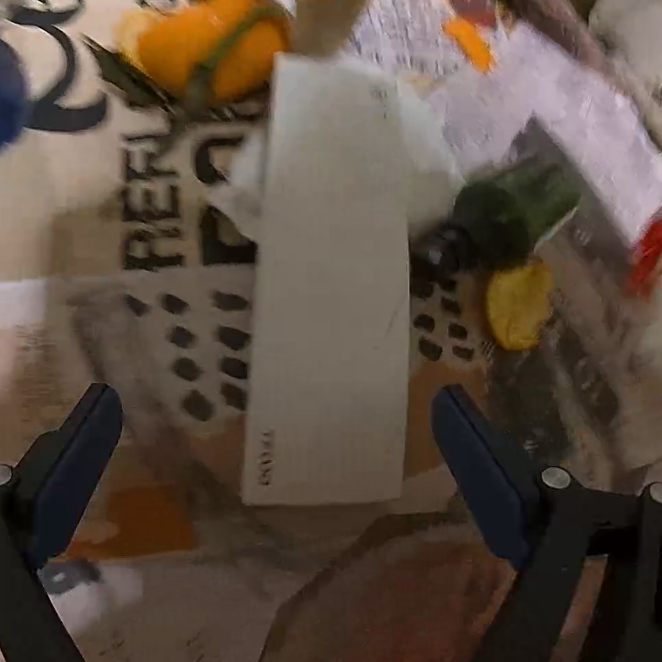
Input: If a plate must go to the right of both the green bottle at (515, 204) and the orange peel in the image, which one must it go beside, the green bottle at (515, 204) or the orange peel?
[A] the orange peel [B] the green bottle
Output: B
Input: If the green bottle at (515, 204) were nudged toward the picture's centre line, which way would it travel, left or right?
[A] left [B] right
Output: A
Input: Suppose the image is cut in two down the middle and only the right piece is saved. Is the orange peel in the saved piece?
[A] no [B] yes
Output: A
